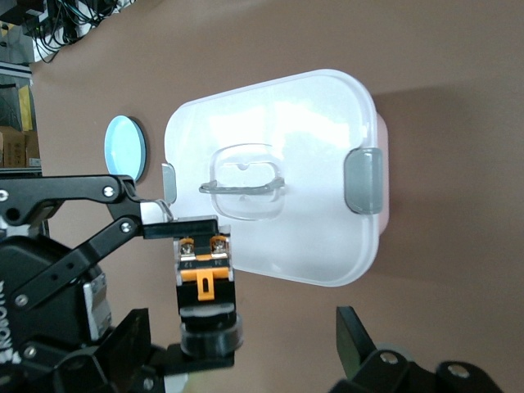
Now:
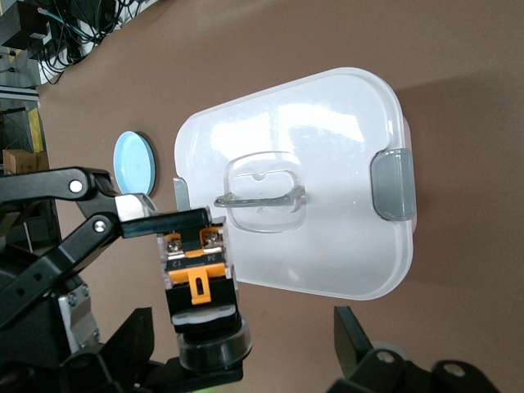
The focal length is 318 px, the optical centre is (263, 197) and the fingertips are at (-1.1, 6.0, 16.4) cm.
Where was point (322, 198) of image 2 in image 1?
[299, 190]
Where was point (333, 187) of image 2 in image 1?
[310, 180]
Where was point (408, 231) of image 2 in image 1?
[375, 224]
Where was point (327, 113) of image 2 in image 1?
[308, 111]
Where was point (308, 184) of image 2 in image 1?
[287, 176]
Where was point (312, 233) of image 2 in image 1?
[288, 222]
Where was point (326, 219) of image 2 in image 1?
[302, 209]
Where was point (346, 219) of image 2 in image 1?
[320, 210]
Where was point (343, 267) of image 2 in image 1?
[314, 255]
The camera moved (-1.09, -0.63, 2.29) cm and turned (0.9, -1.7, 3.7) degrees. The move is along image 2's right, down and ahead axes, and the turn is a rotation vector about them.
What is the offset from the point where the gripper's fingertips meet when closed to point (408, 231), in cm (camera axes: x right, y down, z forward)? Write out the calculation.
Same point in image 1: (375, 224)
Lens distortion: small, but the point shifts too little to triangulate reliably
Depth by eye ≈ 29.2 cm
Right of the camera = (x - centre x) * depth / focal length = (408 - 263) * 29.2 / 318 = 13.3 cm
Down from the camera = (y - centre y) * depth / focal length = (231 - 197) * 29.2 / 318 = 3.1 cm
From the fingertips = (right, down, depth) - fingertips = (13.3, 3.1, 29.2) - (-1.1, 6.0, 16.4) = (14.4, -2.9, 12.8) cm
Between the fingers? no
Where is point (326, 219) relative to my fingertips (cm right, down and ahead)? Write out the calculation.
Same point in image 1: (302, 209)
Lens distortion: small
Without the rotation = (302, 209) rotated by (-0.9, 1.7, -3.7) degrees = (312, 211)
Disparity in x = 312 - 326 = -14 px
Pixels from centre = 312 - 263 = 49 px
Depth = (focal length * move right - pixels from centre * move ahead) / disparity = (318 * (-1.09) - 49 * 2.29) / (-14) = (-346.62 - 112.21) / (-14) = -458.83 / (-14) = 32.8 cm
Right of the camera = (x - centre x) * depth / focal length = (326 - 263) * 32.8 / 318 = 6.5 cm
Down from the camera = (y - centre y) * depth / focal length = (219 - 197) * 32.8 / 318 = 2.3 cm
From the fingertips = (right, down, depth) - fingertips = (6.5, 2.3, 32.8) - (-1.1, 6.0, 16.4) = (7.6, -3.7, 16.4) cm
Between the fingers? no
